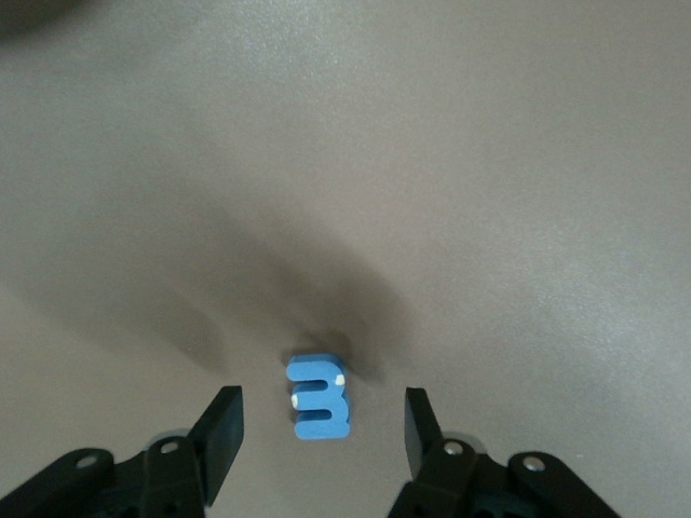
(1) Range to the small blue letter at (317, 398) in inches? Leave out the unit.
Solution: 6.9
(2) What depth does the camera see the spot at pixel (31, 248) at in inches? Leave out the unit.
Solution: 7.0
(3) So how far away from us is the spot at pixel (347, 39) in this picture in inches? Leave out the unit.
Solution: 6.1
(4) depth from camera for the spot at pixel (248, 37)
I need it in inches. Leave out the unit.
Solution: 6.1
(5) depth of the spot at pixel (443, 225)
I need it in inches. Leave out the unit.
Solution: 6.5
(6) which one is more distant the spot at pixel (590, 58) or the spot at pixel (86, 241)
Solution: spot at pixel (86, 241)
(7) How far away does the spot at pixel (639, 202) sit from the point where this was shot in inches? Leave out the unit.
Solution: 6.3
